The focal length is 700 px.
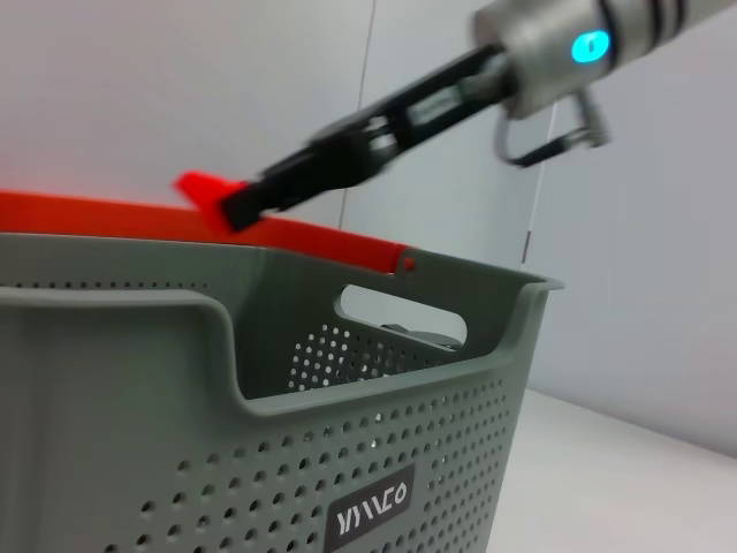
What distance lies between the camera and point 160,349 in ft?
0.623

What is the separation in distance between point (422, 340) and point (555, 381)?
491 mm

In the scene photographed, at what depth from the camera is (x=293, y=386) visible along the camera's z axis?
0.546 m

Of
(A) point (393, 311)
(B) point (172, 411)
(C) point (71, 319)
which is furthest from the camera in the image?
(A) point (393, 311)

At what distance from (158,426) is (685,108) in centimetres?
80.0

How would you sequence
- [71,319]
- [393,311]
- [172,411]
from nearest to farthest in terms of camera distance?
[71,319] < [172,411] < [393,311]

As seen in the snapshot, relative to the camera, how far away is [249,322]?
54.6cm

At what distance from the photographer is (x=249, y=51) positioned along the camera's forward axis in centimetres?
51.1

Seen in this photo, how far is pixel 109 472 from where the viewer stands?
19.0cm

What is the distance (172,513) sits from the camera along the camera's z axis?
211mm

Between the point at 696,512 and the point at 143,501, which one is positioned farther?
the point at 696,512

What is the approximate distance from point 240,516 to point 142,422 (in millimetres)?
58

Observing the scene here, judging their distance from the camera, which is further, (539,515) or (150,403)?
(539,515)

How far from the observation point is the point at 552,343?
93.0cm

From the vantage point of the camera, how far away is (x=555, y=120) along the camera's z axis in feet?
2.980

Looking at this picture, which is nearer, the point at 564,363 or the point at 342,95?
the point at 342,95

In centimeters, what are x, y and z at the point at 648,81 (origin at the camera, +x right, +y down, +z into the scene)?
(34.4, -23.9, 84.7)

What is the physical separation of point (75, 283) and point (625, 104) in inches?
27.18

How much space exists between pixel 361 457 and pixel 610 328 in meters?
0.688

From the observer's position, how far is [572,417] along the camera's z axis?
2.775 feet

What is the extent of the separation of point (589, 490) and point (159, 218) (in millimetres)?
435

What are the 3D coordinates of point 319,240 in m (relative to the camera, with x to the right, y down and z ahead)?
(-0.032, -0.032, 0.539)

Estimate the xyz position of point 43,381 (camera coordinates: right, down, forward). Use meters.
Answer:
(-0.076, 0.024, 0.170)
